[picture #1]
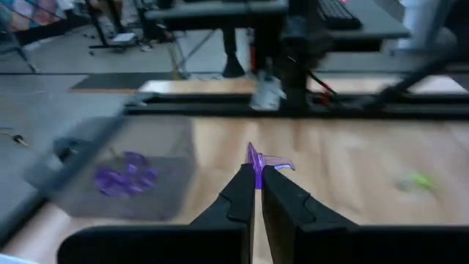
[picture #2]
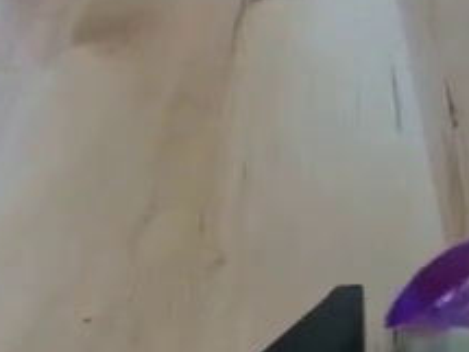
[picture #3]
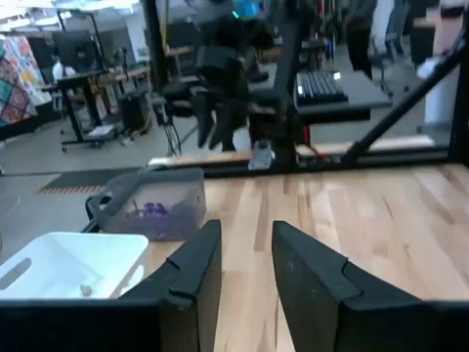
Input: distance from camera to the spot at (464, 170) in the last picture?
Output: About 641mm.
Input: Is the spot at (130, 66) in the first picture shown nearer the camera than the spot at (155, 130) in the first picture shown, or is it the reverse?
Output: The spot at (155, 130) in the first picture shown.
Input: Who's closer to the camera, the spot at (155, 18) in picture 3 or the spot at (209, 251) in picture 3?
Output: The spot at (209, 251) in picture 3.
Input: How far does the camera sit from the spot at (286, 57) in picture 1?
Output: About 400mm.
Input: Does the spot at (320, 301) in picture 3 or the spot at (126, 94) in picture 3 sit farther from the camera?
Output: The spot at (126, 94) in picture 3.
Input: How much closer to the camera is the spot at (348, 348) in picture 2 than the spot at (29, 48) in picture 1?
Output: 4379mm.
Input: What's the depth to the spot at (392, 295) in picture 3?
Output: About 62mm.
